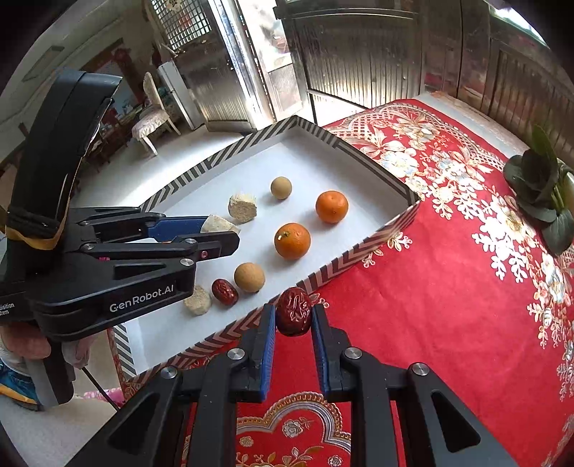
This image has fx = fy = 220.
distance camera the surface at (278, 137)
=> 11.8 inches.
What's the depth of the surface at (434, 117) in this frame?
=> 11.1 inches.
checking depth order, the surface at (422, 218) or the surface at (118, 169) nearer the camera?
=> The surface at (422, 218).
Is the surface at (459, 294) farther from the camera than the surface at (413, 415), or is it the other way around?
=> The surface at (459, 294).
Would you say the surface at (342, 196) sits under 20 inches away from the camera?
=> Yes.
